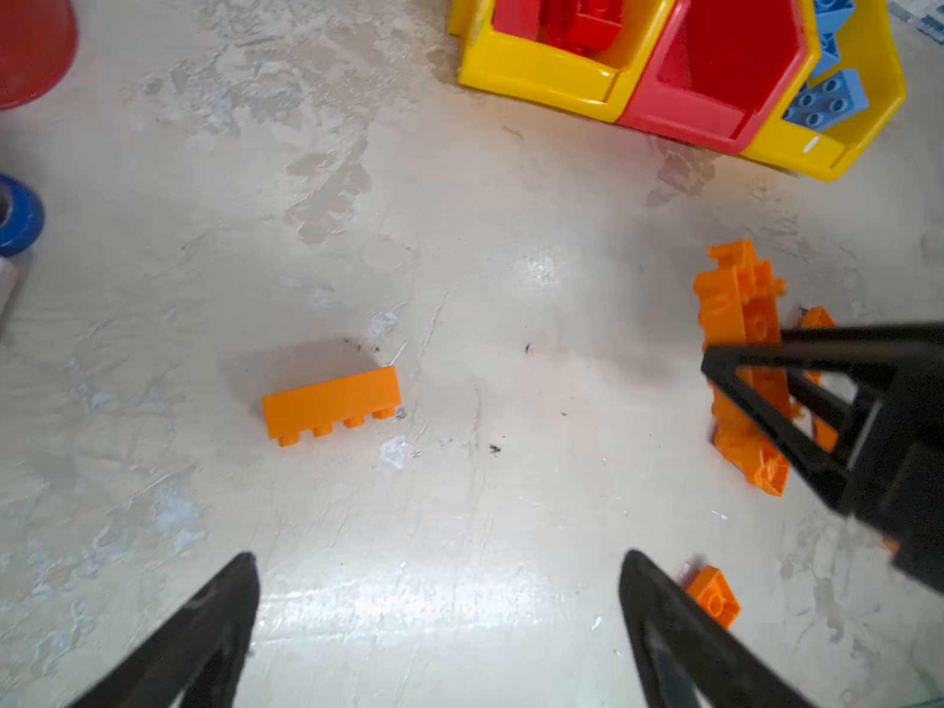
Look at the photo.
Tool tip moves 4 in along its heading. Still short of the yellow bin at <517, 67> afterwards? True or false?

True.

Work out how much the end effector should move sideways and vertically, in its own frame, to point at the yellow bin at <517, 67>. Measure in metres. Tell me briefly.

It's 0.047 m to the right and 0.120 m up.

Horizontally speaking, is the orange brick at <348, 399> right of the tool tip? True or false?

False.

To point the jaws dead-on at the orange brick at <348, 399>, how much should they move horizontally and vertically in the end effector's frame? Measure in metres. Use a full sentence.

Move the gripper 0.044 m to the left and 0.020 m down.

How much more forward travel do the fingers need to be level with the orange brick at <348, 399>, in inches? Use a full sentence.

In the gripper's forward direction, the gap from the tips to the orange brick at <348, 399> measures 3.8 in.

